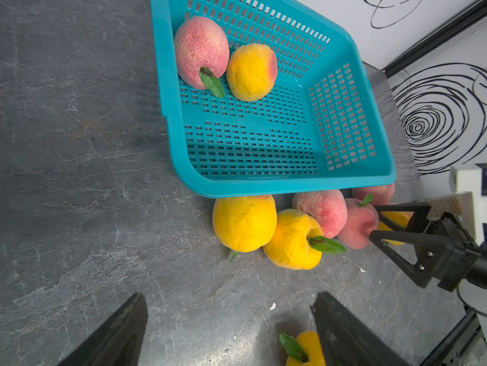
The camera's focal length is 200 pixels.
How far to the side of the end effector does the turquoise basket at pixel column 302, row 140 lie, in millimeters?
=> Right: 139 millimeters.
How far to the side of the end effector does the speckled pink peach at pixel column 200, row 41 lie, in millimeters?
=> Left: 34 millimeters.
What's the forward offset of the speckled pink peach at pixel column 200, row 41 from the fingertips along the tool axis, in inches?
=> 8.6 inches.
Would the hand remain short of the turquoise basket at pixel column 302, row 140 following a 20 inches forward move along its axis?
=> No.
